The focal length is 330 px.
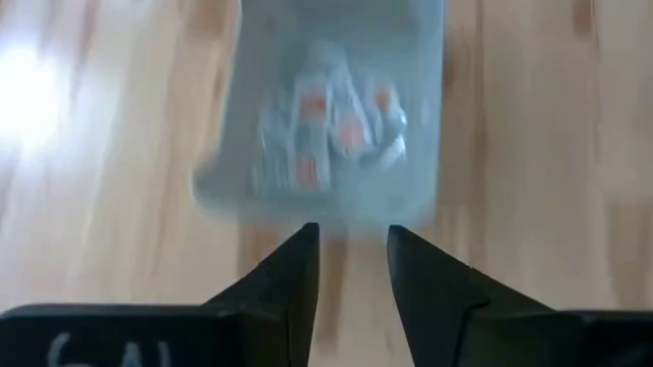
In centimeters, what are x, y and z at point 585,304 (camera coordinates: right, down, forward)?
(17.7, 8.1, 22.5)

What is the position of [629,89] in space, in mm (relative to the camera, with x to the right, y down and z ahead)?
(228, -74, 248)

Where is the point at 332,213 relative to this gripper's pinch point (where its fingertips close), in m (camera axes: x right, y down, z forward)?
(-0.007, 0.002, 0.143)

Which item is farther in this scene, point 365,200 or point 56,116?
point 56,116

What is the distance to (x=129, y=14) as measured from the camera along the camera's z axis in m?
0.316

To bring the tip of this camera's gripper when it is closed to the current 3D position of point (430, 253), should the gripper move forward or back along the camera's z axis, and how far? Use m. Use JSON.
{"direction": "back", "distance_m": 0.026}

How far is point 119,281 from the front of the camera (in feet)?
0.877

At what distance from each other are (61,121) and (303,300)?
0.344 metres

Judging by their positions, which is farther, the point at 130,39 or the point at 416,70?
the point at 130,39

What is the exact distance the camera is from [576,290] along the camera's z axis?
227mm

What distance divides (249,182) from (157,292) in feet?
0.376

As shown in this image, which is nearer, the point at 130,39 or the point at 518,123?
the point at 518,123

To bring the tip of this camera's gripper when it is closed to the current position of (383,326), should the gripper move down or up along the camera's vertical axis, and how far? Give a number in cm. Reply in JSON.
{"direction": "down", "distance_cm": 8.2}

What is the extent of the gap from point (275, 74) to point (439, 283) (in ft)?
0.820

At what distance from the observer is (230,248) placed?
0.262 metres

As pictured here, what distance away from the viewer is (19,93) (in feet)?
1.027

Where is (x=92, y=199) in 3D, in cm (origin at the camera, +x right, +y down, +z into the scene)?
(-20.5, 1.1, 28.4)

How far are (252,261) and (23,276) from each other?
201 millimetres

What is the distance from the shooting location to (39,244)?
28.2 cm

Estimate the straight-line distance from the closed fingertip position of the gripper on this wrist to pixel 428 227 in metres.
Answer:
0.152

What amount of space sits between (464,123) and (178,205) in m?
0.241

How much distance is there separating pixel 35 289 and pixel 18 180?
0.099 meters

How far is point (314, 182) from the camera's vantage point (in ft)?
0.850

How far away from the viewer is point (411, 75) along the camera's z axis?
0.267 metres

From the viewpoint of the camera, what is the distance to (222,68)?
0.293 m
